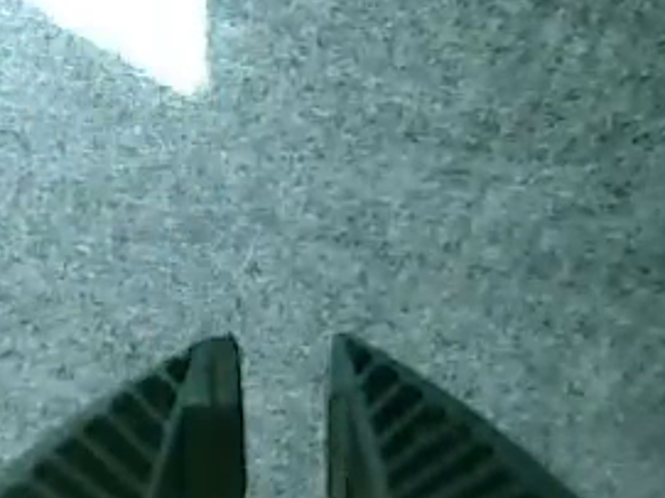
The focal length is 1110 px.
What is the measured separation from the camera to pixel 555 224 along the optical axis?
9.70 inches

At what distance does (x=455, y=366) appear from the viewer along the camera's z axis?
251 millimetres

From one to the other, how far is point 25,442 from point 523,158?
0.432ft

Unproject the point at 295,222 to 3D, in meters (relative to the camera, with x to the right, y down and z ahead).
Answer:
(-0.008, -0.006, 0.250)

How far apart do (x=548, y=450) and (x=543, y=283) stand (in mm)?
37

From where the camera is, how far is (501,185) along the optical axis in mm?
246

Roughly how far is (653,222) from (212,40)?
10.6 cm

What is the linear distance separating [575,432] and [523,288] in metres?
0.03

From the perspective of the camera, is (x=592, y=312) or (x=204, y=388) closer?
(x=204, y=388)

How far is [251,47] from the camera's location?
24.7 centimetres

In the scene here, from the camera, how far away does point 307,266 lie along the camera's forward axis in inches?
9.90

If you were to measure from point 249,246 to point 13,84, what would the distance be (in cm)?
6.6

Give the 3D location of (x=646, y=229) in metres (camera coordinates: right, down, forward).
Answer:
(0.069, -0.004, 0.245)

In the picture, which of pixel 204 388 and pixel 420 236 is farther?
pixel 420 236

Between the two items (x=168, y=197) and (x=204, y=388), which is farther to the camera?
(x=168, y=197)

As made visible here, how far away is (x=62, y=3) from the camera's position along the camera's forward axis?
0.816ft

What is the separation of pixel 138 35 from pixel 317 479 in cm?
10.9

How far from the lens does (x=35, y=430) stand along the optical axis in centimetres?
26.0

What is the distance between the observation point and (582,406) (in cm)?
25.0

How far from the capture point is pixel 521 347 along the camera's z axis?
249 millimetres

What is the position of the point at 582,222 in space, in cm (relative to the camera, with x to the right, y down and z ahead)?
(5.5, -0.6, 24.6)
